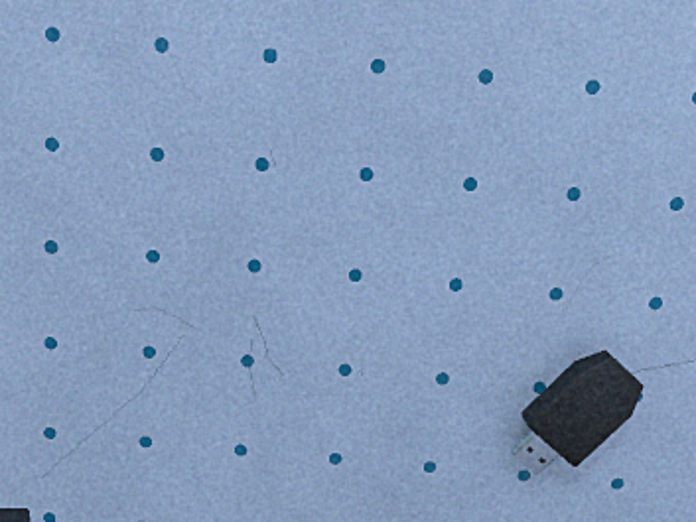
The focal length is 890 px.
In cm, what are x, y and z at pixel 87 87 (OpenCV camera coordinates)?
(-5.0, -3.3, 17.1)

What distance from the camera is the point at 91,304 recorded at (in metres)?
0.181

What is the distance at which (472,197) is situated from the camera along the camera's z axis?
0.582 ft

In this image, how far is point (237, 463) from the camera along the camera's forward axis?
19.0cm

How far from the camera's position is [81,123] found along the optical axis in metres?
0.172

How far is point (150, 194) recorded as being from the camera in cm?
17.6

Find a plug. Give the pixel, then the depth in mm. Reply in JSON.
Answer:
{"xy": [578, 412], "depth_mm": 181}

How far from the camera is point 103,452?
0.618 ft

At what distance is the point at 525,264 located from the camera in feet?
0.594

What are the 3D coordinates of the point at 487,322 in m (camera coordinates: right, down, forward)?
(0.028, 0.013, 0.184)

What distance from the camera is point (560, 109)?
0.571ft
